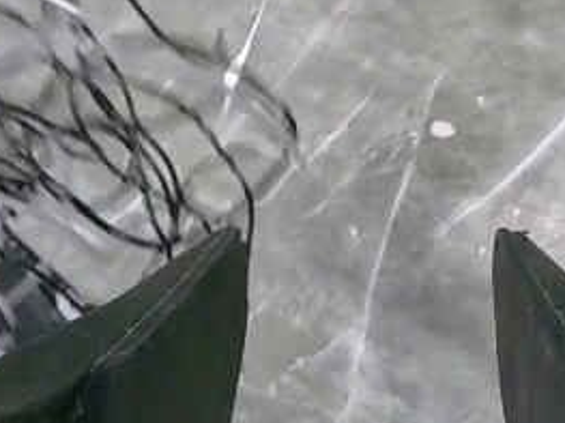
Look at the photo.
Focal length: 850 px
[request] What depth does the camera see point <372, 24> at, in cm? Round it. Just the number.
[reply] 27
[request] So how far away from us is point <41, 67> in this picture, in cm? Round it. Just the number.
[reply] 38
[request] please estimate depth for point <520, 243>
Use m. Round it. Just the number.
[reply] 0.13
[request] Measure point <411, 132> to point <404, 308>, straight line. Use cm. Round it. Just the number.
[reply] 5
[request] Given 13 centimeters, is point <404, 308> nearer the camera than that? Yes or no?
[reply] No.
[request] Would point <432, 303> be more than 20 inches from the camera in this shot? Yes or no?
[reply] No.
